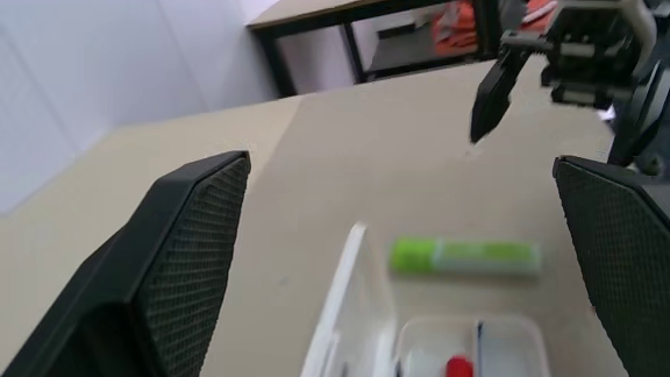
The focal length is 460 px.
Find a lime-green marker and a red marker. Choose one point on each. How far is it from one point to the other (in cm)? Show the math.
Lime-green marker: at (412, 255), depth ≈ 36.7 cm
Red marker: at (458, 368), depth ≈ 26.2 cm
Offset in the image plane ≈ 4.3 cm
Depth offset = 36.7 - 26.2 = 10.5 cm
Distance = √(offset in the image plane² + depth offset²) = √(4.3² + 10.5²) = 11.3 cm
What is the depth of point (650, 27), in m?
0.265
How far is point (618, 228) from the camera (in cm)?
7.8
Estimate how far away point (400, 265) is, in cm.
36.0
